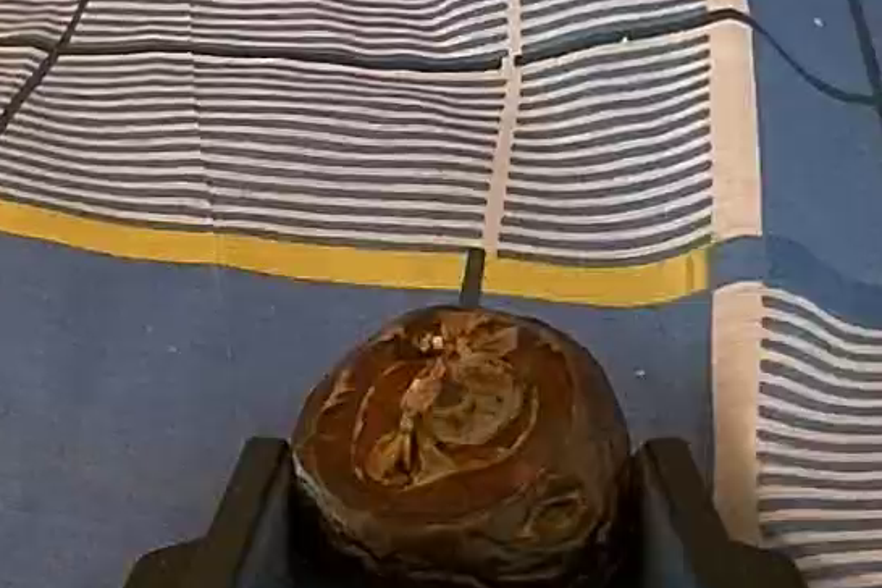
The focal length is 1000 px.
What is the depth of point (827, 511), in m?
0.110
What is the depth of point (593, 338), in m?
0.134
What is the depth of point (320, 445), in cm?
11.3
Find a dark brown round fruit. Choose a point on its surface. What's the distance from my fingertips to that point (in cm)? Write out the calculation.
Where the fingertips would meet: pixel (470, 473), depth: about 12.9 cm
Dark brown round fruit: pixel (462, 456), depth: about 10.9 cm
Ahead = object depth - fingertip depth = 10.9 - 12.9 = -2.0 cm
Right of the fingertips: about -0.1 cm
Down from the fingertips: about -0.8 cm
Total distance = sqrt(ahead^2 + right^2 + down^2) = sqrt((-2.0)^2 + (-0.1)^2 + (-0.8)^2) = 2.2 cm
